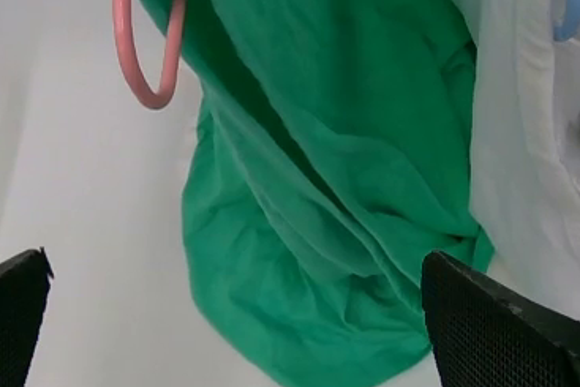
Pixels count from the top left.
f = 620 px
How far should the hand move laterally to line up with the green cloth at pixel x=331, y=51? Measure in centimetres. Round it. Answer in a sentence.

The side offset from the fingertips to the green cloth at pixel x=331, y=51 works out to 5 cm to the right.

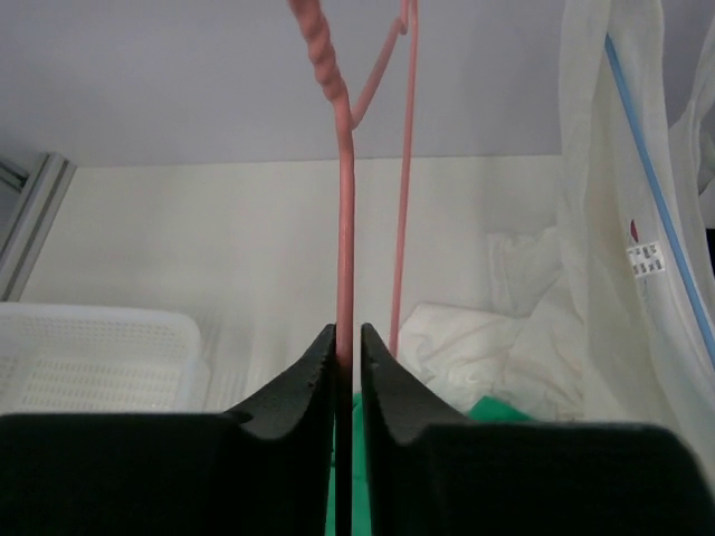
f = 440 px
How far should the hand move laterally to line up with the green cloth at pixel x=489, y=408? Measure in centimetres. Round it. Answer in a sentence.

The side offset from the fingertips to the green cloth at pixel x=489, y=408 works out to 13 cm to the right.

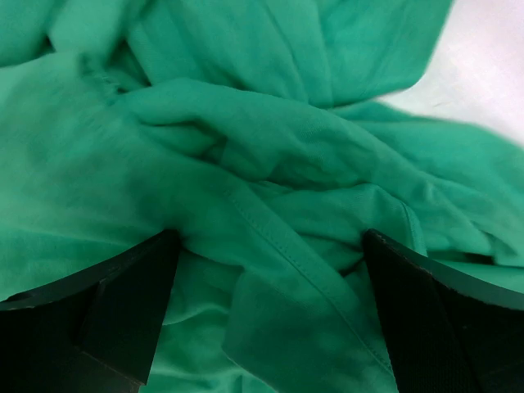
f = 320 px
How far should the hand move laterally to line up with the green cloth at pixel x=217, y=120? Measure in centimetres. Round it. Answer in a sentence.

The side offset from the fingertips to the green cloth at pixel x=217, y=120 works out to 2 cm to the left.

